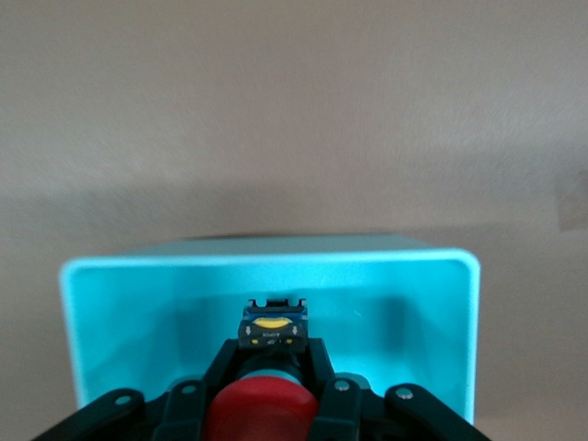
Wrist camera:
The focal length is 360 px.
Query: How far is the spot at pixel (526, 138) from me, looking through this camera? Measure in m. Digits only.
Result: 0.175
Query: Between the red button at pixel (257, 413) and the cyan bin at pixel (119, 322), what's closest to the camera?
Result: red button
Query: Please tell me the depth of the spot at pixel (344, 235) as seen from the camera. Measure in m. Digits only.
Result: 0.185
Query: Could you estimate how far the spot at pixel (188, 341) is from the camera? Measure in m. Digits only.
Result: 0.198
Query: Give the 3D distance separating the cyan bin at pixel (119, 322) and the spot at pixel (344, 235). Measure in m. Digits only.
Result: 0.112
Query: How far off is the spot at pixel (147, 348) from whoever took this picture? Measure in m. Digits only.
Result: 0.170
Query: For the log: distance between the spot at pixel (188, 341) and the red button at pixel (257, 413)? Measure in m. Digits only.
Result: 0.105
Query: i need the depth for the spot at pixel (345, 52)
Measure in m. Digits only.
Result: 0.174
